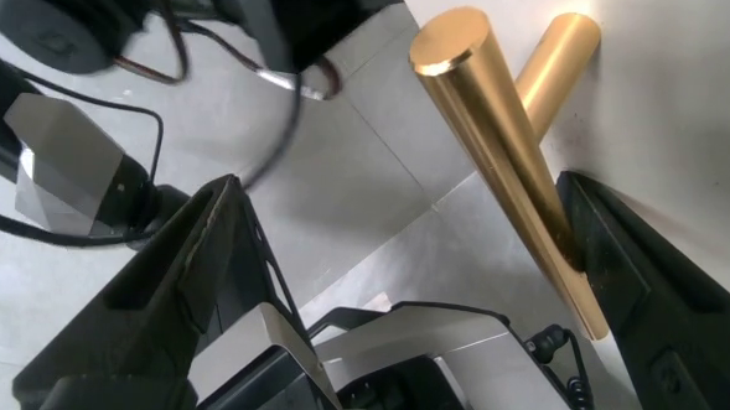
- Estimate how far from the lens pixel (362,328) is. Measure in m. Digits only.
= 0.730
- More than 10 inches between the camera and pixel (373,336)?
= yep
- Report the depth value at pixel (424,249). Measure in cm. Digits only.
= 90.3
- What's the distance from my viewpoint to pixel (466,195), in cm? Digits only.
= 88.7
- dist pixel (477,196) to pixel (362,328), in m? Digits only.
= 0.373
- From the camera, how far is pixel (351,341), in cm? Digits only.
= 71.6
